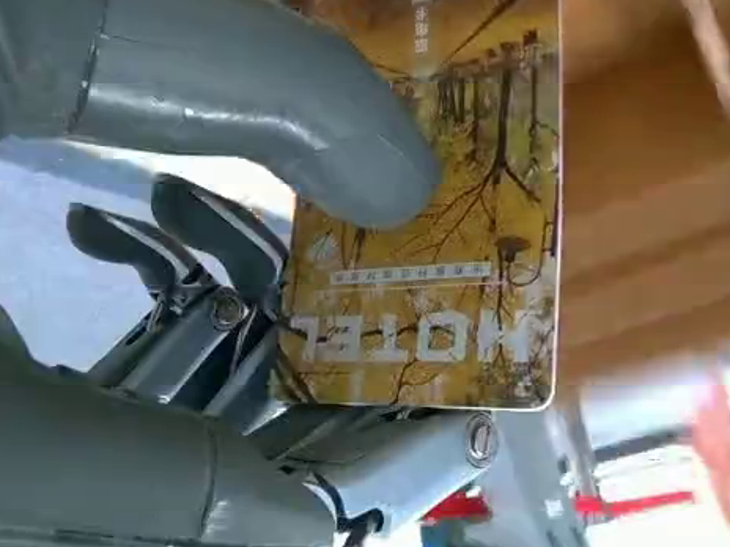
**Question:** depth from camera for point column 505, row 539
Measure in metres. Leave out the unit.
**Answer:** 1.33

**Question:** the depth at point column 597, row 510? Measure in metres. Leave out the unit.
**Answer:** 1.77

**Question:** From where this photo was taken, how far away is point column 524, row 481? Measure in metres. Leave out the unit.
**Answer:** 1.34

